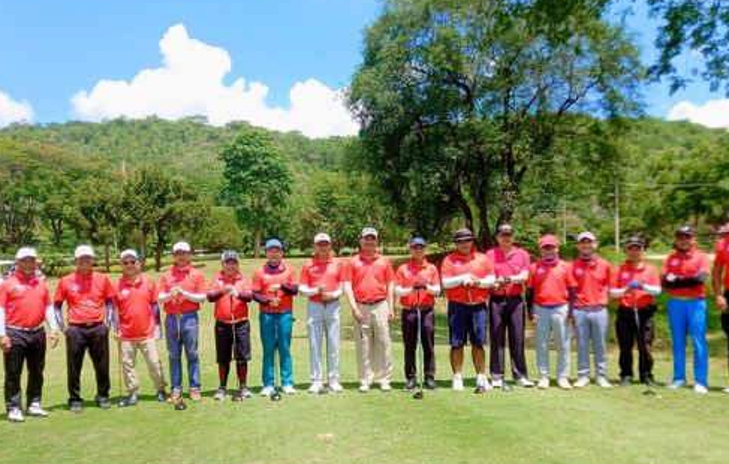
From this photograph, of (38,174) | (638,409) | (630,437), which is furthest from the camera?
(38,174)

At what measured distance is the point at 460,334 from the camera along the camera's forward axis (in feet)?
28.0

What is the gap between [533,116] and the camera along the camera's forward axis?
2202 centimetres

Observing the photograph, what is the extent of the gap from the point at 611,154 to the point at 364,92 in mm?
9381

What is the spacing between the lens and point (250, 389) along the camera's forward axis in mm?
9077

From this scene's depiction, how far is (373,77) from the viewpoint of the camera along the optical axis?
2137 centimetres

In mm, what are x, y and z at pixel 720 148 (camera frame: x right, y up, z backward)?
(30475, 7111, -52625)

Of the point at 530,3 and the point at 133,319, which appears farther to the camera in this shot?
the point at 530,3

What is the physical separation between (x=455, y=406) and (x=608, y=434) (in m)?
1.83

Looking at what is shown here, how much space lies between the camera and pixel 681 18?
11.9 m

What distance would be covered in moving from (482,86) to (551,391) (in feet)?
47.3

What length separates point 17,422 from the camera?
25.4 ft

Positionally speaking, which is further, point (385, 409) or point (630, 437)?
point (385, 409)

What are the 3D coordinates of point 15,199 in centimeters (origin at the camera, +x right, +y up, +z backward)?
(-3039, 282, -5410)

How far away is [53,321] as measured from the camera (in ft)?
26.5

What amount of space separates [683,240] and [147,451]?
7.32m

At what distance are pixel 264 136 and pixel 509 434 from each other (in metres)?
58.8

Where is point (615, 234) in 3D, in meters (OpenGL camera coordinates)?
(22.48, -0.19, -55.23)

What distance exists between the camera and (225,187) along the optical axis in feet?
212

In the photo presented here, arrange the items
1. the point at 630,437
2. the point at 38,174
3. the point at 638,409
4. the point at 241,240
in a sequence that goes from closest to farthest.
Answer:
1. the point at 630,437
2. the point at 638,409
3. the point at 38,174
4. the point at 241,240

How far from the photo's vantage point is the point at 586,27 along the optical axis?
64.1 feet

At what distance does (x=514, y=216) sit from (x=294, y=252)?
57095 mm

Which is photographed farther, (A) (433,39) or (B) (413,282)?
(A) (433,39)
